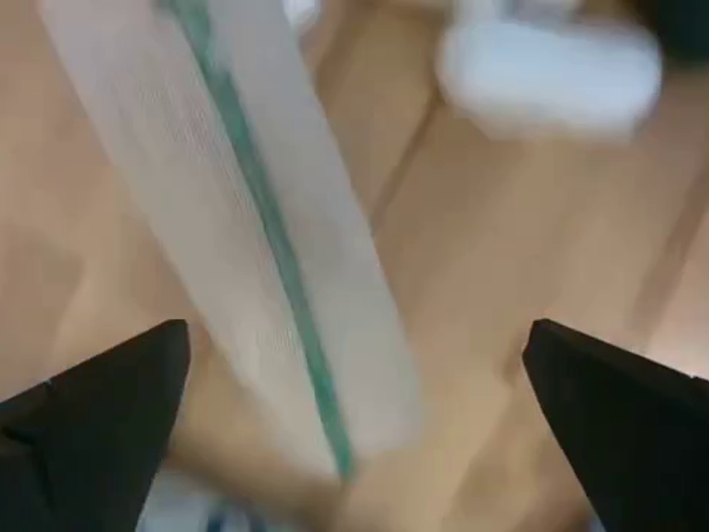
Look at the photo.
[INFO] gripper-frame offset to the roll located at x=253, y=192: 0.037 meters to the left, 0.019 meters up, 0.080 meters forward
